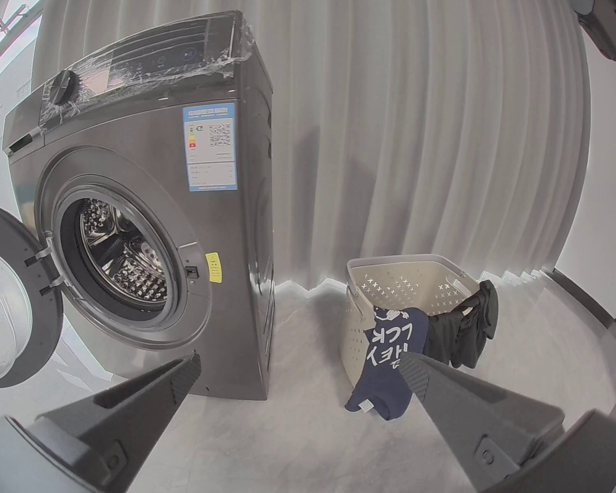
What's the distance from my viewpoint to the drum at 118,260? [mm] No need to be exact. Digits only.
552
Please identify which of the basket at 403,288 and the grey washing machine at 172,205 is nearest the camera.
grey washing machine
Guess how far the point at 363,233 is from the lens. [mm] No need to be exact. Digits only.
920
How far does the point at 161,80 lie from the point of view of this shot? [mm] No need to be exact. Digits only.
186
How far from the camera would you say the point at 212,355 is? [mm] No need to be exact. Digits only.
416
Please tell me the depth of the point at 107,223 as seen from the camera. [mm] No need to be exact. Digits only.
545
